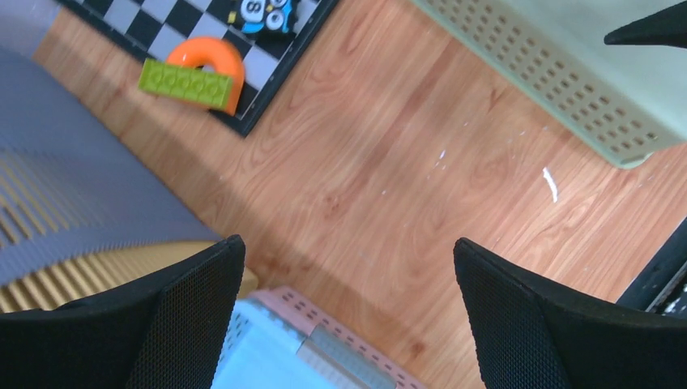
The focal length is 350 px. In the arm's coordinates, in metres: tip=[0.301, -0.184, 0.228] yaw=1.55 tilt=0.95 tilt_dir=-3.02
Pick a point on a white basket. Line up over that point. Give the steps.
White basket: at (609, 88)
Where the gripper would land: (390, 230)
Offset right in the image ≈ 0.170 m
Offset up in the image ≈ 0.113 m
Image right, in the arm's axes = (cos(yaw), sin(yaw)) = (cos(1.55), sin(1.55)) = (0.021, 1.000)
Image up, in the arm's axes = (-sin(yaw), cos(yaw)) = (-1.000, 0.021)
Move = offset right · image right + offset up · image up = 0.170 · (0.021, 1.000) + 0.113 · (-1.000, 0.021) = (-0.109, 0.172) m
Target = tip + move = (0.301, -0.184) + (-0.109, 0.172) = (0.192, -0.012) m
Distance to move = √((-0.109)² + 0.172²) = 0.204 m
Lined up before moving (within 0.02 m)? 0.204 ≥ 0.02, so no
